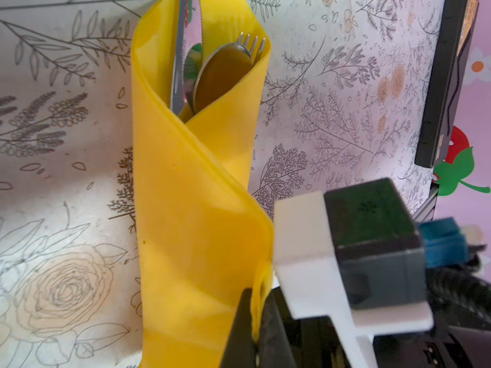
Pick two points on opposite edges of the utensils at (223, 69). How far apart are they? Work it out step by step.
True size ≈ 4.1 cm
Edge pixels: (194, 98), (246, 48)
Apparent size = sqrt((246 - 194)^2 + (98 - 48)^2) = 72 px
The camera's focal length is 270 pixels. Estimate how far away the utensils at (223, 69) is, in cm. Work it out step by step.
Depth = focal length * true size / apparent size = 270 * 4.1 / 72 = 15.4 cm
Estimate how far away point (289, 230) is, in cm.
9.2
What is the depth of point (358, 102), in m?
0.272
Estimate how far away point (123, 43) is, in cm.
11.7
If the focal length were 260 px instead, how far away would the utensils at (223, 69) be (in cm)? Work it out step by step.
Depth = focal length * true size / apparent size = 260 * 4.1 / 72 = 14.8 cm
